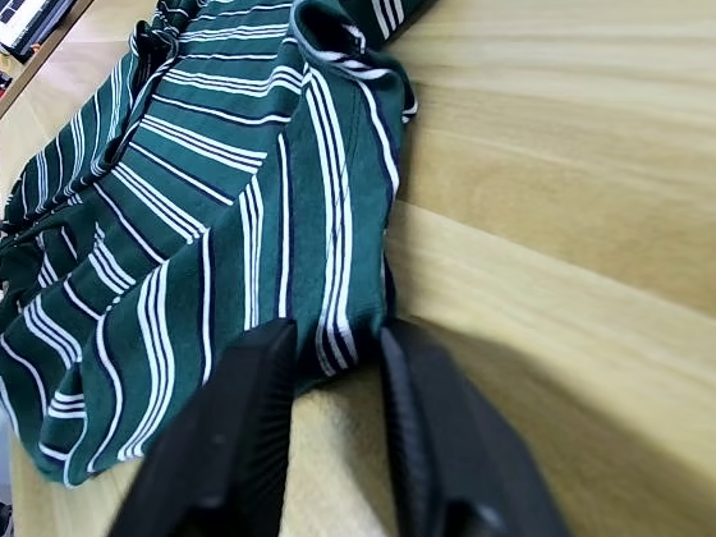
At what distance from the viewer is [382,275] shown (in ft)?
0.346

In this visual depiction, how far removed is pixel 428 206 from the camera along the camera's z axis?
0.115 m

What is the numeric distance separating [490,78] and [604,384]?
0.094 metres

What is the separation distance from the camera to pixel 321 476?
9.6 cm

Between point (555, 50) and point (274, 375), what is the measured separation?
0.117m

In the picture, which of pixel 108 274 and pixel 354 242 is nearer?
pixel 354 242

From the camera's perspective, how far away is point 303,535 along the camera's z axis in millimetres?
92

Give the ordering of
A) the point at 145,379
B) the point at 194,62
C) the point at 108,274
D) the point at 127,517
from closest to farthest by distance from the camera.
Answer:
the point at 127,517 → the point at 145,379 → the point at 108,274 → the point at 194,62

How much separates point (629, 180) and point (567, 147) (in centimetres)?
1.8

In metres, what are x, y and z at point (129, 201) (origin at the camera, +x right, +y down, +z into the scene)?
(-0.134, -0.039, 0.224)

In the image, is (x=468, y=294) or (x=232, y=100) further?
(x=232, y=100)

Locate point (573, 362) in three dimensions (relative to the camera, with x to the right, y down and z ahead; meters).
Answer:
(0.043, 0.019, 0.078)

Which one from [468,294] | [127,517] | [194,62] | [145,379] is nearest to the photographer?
[127,517]

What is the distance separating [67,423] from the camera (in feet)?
0.481

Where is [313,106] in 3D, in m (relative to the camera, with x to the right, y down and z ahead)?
(-0.015, -0.055, 0.136)

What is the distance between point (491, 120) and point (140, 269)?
0.533ft

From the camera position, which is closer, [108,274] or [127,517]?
[127,517]

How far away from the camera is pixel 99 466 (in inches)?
5.46

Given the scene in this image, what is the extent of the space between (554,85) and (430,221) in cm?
4.9

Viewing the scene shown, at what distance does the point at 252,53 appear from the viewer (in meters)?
0.226

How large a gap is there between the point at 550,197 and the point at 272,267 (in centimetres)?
8.0

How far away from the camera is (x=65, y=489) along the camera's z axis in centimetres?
15.2

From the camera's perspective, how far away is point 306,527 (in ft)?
0.302
